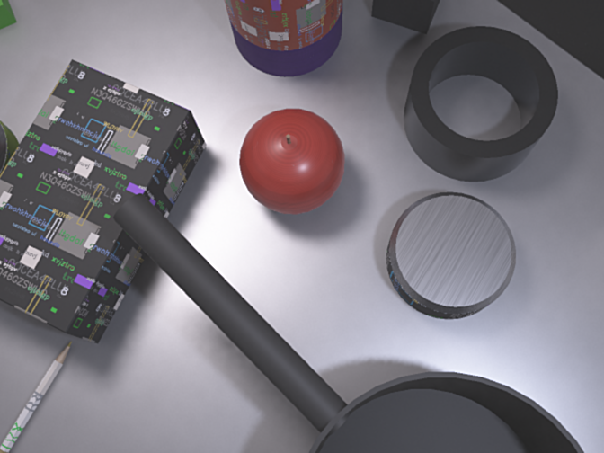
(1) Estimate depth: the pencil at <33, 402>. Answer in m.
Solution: 0.468 meters.
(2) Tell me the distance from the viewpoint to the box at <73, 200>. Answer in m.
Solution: 0.448 meters.
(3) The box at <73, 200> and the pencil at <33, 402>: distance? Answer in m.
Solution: 0.144 meters.
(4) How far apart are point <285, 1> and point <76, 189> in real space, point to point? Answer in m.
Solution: 0.185 meters.
